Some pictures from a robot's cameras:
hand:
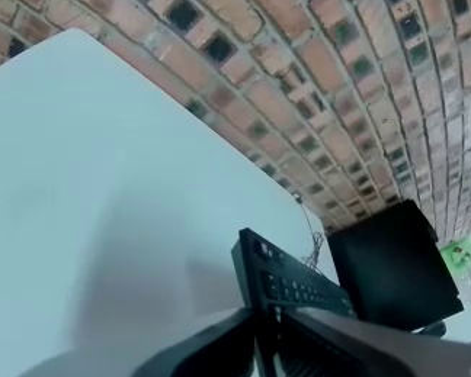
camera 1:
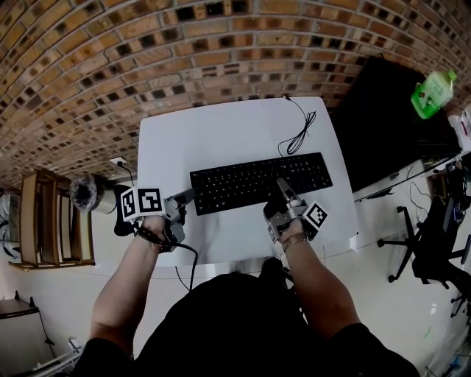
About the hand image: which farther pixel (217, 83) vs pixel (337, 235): Pixel (337, 235).
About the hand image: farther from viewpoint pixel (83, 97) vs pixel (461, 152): Pixel (461, 152).
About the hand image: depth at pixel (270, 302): 0.105 metres.
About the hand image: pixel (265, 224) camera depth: 0.424 metres.
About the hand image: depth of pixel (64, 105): 0.222 metres.
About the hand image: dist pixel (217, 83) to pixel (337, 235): 0.672 metres.
